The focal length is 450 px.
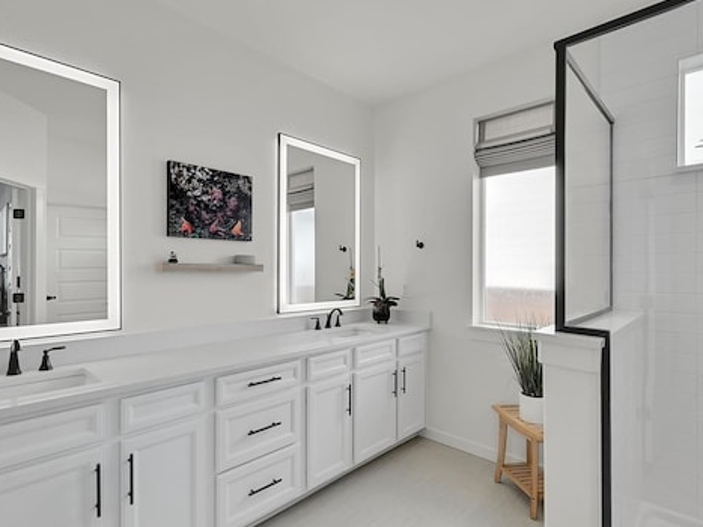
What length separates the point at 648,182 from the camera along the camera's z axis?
1510 mm

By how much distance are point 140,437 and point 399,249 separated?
7.50ft

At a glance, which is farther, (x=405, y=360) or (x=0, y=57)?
(x=405, y=360)

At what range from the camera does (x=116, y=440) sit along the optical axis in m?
1.65

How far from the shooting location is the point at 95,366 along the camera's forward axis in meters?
1.94

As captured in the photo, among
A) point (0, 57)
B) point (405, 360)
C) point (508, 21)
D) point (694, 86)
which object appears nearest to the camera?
point (694, 86)

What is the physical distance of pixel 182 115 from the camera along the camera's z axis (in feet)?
8.05

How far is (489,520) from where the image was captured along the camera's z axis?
2.26 m

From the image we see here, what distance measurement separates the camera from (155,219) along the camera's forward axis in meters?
2.33

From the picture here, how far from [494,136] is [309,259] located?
149cm

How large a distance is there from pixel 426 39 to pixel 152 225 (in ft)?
6.16

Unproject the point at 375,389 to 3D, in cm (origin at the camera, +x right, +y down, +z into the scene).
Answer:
(15, 78, 281)

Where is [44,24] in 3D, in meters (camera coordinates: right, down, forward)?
(-1.33, -1.03, 1.97)

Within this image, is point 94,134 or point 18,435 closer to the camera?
point 18,435

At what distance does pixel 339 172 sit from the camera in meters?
3.45

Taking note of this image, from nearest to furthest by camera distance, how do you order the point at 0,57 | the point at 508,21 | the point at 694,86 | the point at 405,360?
the point at 694,86, the point at 0,57, the point at 508,21, the point at 405,360

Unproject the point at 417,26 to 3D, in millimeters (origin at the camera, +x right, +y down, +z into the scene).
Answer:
(365, -1313, 2562)

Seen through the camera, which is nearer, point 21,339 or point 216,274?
point 21,339

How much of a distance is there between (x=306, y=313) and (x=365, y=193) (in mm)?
1114

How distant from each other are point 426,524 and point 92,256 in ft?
6.76

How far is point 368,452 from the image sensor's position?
2.72 metres

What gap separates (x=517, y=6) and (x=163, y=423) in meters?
2.61

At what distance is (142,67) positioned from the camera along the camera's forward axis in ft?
7.51
